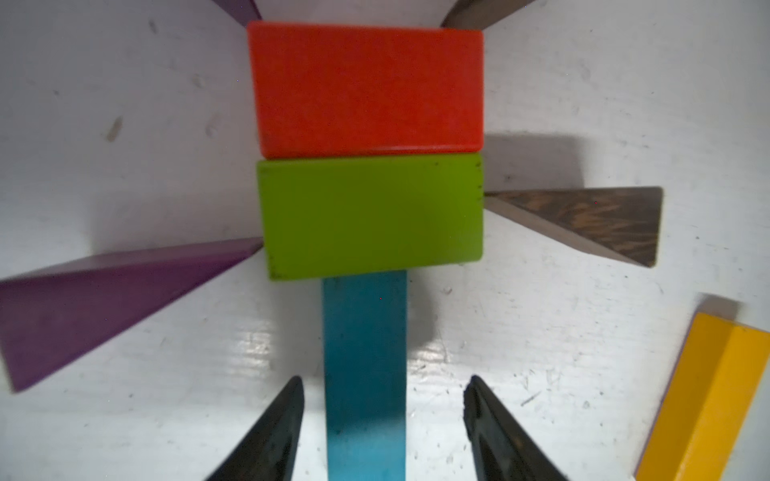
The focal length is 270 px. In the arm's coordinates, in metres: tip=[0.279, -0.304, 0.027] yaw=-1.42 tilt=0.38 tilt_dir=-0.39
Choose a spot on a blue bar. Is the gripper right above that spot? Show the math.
Blue bar: pixel (364, 366)
Spot straight below the gripper: (383, 386)
Offset right in the image ≈ -0.006 m
Offset up in the image ≈ 0.007 m
Image right, in the arm's axes = (cos(yaw), sin(yaw)) = (cos(-1.42), sin(-1.42)) = (0.150, -0.989)
Image up, in the arm's axes = (-sin(yaw), cos(yaw)) = (0.989, 0.150)
Move = offset right · image right + offset up · image up = -0.006 · (0.150, -0.989) + 0.007 · (0.989, 0.150) = (0.006, 0.007) m
Target = tip + move = (0.279, -0.304) + (0.006, 0.007) = (0.285, -0.297) m
Distance to move = √(0.006² + 0.007²) = 0.009 m
Lined up (within 0.02 m)? 0.009 < 0.02, so yes
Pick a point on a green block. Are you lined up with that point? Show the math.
Green block: pixel (370, 216)
Spot straight below the gripper: (383, 386)
Offset right in the image ≈ -0.005 m
Offset up in the image ≈ 0.057 m
Image right, in the arm's axes = (cos(yaw), sin(yaw)) = (cos(-1.42), sin(-1.42)) = (0.150, -0.989)
Image up, in the arm's axes = (-sin(yaw), cos(yaw)) = (0.989, 0.150)
Move = offset right · image right + offset up · image up = -0.005 · (0.150, -0.989) + 0.057 · (0.989, 0.150) = (0.056, 0.013) m
Target = tip + move = (0.279, -0.304) + (0.056, 0.013) = (0.335, -0.291) m
Distance to move = √(0.056² + 0.013²) = 0.057 m
Lined up (within 0.02 m)? 0.057 ≥ 0.02, so no
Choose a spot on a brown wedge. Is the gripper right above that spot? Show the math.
Brown wedge: pixel (591, 221)
Spot straight below the gripper: (383, 386)
Offset right in the image ≈ 0.064 m
Offset up in the image ≈ 0.055 m
Image right, in the arm's axes = (cos(yaw), sin(yaw)) = (cos(-1.42), sin(-1.42)) = (0.150, -0.989)
Image up, in the arm's axes = (-sin(yaw), cos(yaw)) = (0.989, 0.150)
Move = offset right · image right + offset up · image up = 0.064 · (0.150, -0.989) + 0.055 · (0.989, 0.150) = (0.064, -0.055) m
Target = tip + move = (0.279, -0.304) + (0.064, -0.055) = (0.343, -0.359) m
Distance to move = √(0.064² + (-0.055)²) = 0.084 m
Lined up (within 0.02 m)? 0.084 ≥ 0.02, so no
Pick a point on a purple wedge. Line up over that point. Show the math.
Purple wedge: pixel (104, 300)
Spot straight below the gripper: (383, 386)
Offset right in the image ≈ -0.071 m
Offset up in the image ≈ 0.040 m
Image right, in the arm's axes = (cos(yaw), sin(yaw)) = (cos(-1.42), sin(-1.42)) = (0.150, -0.989)
Image up, in the arm's axes = (-sin(yaw), cos(yaw)) = (0.989, 0.150)
Move = offset right · image right + offset up · image up = -0.071 · (0.150, -0.989) + 0.040 · (0.989, 0.150) = (0.029, 0.076) m
Target = tip + move = (0.279, -0.304) + (0.029, 0.076) = (0.308, -0.228) m
Distance to move = √(0.029² + 0.076²) = 0.081 m
Lined up before the move (within 0.02 m)? 0.081 ≥ 0.02, so no
